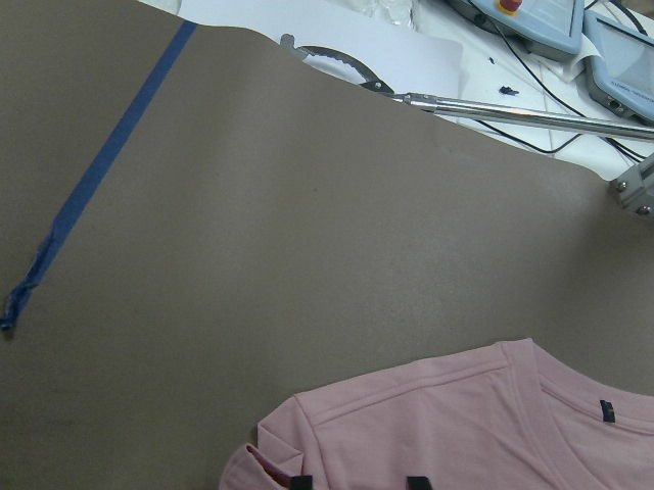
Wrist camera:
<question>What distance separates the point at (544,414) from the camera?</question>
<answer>Approximately 27.0 centimeters</answer>
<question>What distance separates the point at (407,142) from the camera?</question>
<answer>Approximately 35.5 centimeters</answer>
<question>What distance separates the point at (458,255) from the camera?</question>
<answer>Approximately 31.3 centimeters</answer>
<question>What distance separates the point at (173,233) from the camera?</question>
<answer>Approximately 25.8 centimeters</answer>
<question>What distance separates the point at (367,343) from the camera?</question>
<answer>Approximately 26.0 centimeters</answer>
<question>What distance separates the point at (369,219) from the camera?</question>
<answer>Approximately 30.5 centimeters</answer>
